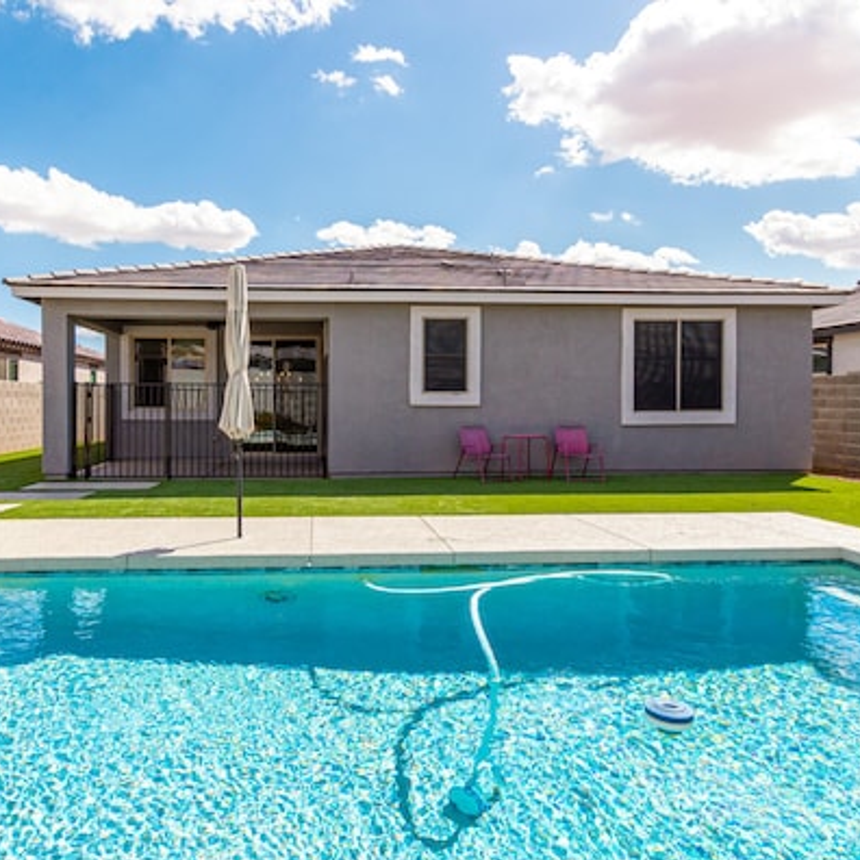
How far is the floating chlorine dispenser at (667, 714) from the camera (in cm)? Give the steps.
Endpoints: (644, 712), (695, 712)
Real size ≈ 27.1 cm
Size in the image = 695 - 644 = 51 px
Focal length ≈ 700 px
Depth = focal length * real size / size in the image = 700 * 27.1 / 51 = 372.0 cm
